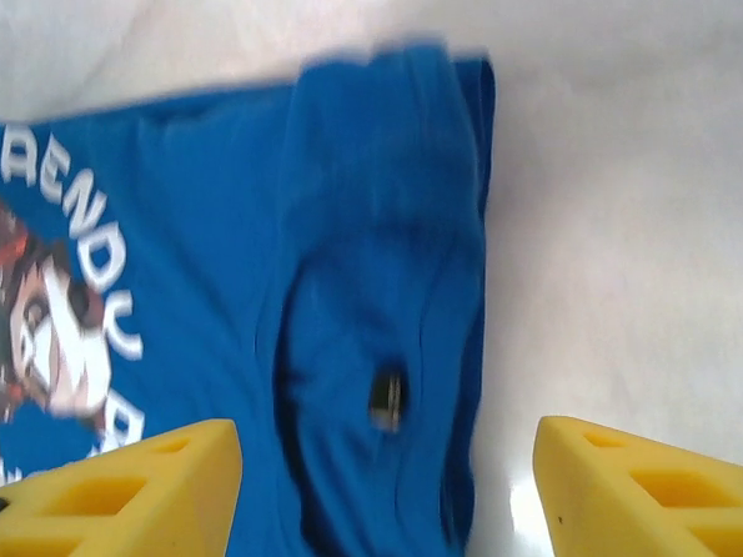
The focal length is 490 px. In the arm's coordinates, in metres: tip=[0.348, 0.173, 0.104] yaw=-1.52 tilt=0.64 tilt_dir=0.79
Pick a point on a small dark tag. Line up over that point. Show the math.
Small dark tag: pixel (386, 397)
Going straight down, the gripper lands at: (498, 355)
Offset right in the picture ~ -0.031 m
Offset up in the picture ~ -0.011 m
Picture right, in the arm's axes = (cos(yaw), sin(yaw)) = (cos(-1.52), sin(-1.52)) = (0.051, -0.999)
Picture up, in the arm's axes = (-sin(yaw), cos(yaw)) = (0.999, 0.051)
Move = offset right * picture right + offset up * picture up = -0.031 * (0.051, -0.999) + (-0.011) * (0.999, 0.051) = (-0.013, 0.030) m
Target = tip + move = (0.348, 0.173) + (-0.013, 0.030) = (0.335, 0.203) m
Length of the move = sqrt((-0.013)**2 + 0.030**2) = 0.033 m
Lined up before moving (within 0.02 m)? 0.033 >= 0.02, so no
